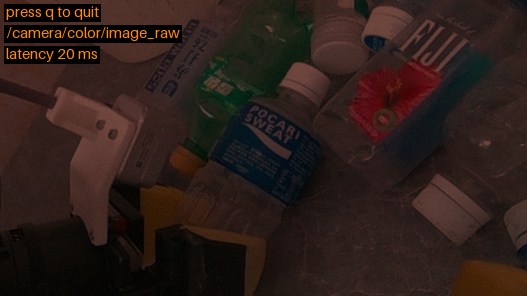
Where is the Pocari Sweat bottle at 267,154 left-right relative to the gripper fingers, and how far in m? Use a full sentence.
Seen from the wrist camera, the Pocari Sweat bottle at 267,154 is offset from the fingertips by 0.040 meters to the right.

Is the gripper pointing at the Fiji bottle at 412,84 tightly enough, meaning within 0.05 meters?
no

